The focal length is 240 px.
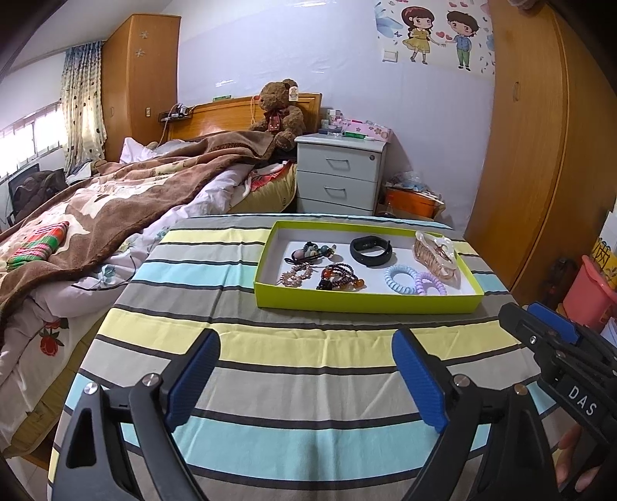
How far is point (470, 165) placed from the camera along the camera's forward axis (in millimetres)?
1092

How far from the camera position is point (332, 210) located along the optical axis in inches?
44.77

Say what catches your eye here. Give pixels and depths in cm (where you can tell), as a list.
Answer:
- brown blanket (116, 200): 61.3 cm
- striped tablecloth (309, 385): 18.5 cm
- pink bead bracelet (296, 276)
- grey nightstand (339, 177): 102.9 cm
- orange box (413, 200): 116.7 cm
- lime-green tray (366, 305): 24.3 cm

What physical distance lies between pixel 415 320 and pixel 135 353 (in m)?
0.311

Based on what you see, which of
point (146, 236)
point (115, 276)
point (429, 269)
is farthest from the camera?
point (146, 236)

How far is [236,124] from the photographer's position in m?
1.470

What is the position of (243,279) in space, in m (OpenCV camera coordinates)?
(-0.078, 0.018, 0.293)

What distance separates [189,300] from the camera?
0.260 m

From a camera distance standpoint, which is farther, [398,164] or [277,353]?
[398,164]

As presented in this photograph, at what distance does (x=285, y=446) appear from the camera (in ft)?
0.458

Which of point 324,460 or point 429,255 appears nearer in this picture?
point 324,460

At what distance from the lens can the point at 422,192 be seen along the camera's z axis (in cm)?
122.3

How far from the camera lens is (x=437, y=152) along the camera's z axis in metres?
1.149

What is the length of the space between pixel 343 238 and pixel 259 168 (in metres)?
0.830

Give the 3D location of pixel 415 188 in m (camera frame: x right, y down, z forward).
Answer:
(0.643, -0.449, 1.225)

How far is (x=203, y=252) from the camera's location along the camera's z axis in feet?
1.119

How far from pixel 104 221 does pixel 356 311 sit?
0.728 meters

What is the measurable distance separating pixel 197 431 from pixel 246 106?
1.792 m
